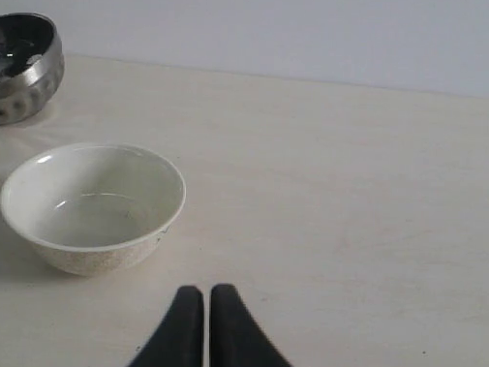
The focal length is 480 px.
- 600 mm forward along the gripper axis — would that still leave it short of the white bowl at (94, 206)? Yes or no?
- no
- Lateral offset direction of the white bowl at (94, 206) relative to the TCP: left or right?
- left
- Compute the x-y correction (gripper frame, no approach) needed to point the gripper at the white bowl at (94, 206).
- left: 94 mm, down: 79 mm
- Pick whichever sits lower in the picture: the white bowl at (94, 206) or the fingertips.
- the fingertips
